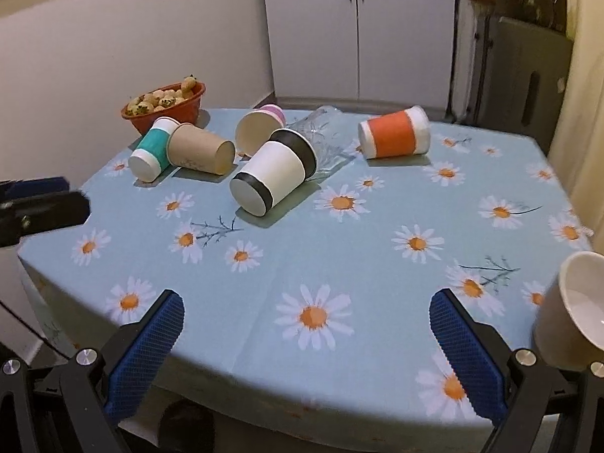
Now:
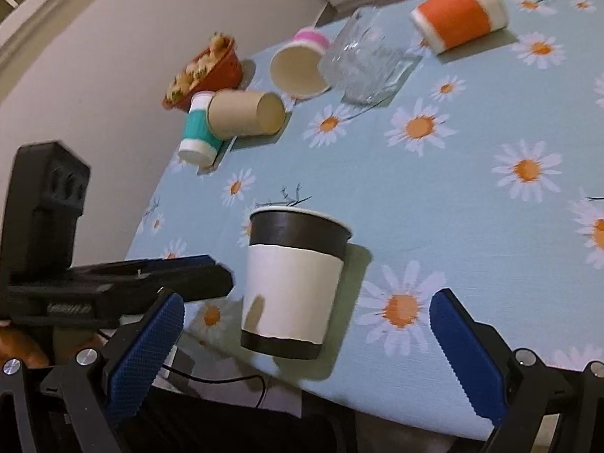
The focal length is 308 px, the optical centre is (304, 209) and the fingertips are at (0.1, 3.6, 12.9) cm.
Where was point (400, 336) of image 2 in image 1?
[311, 335]
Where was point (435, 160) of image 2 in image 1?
[350, 226]
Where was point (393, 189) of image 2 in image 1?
[314, 237]
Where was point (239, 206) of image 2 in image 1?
[175, 221]
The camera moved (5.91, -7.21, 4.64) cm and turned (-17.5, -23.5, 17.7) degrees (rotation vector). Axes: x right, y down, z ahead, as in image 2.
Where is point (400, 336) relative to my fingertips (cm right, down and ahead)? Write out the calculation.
Match in image 1: (311, 335)
Lens distortion: noticeable, but triangulation still works here
With the camera's turn undone = (311, 335) rotated by (17.5, 23.5, -17.7) degrees = (466, 215)
Disparity in y = 215 − 336 = -121 px
Pixels from centre = 215 − 209 = 6 px
Depth = (focal length × move down − pixels from centre × move ahead) / disparity = (308 × (-7.21) − 6 × 4.64) / (-121) = (-2220.68 − 27.84) / (-121) = -2248.52 / (-121) = 18.6 cm
Right of the camera ≈ 6.4 cm
Down from the camera ≈ 8.5 cm
From the fingertips = (right, down, depth) − fingertips = (6.4, 8.5, 18.6) − (0.1, 3.6, 12.9) = (6.3, 4.9, 5.7) cm
Would closing now pinch that exact spot? no
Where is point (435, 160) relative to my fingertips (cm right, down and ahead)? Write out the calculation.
Match in image 1: (350, 226)
Lens distortion: small
With the camera's turn undone = (350, 226) rotated by (17.5, 23.5, -17.7) degrees = (488, 84)
Disparity in y = 84 − 160 = -76 px
Pixels from centre = 84 − 209 = -125 px
Depth = (focal length × move down − pixels from centre × move ahead) / disparity = (308 × (-7.21) − (-125) × 4.64) / (-76) = (-2220.68 − (-580)) / (-76) = -1640.68 / (-76) = 21.6 cm
Right of the camera ≈ 9.9 cm
Down from the camera ≈ -3.6 cm
From the fingertips = (right, down, depth) − fingertips = (9.9, -3.6, 21.6) − (0.1, 3.6, 12.9) = (9.8, -7.2, 8.7) cm
Would closing now pinch that exact spot? no
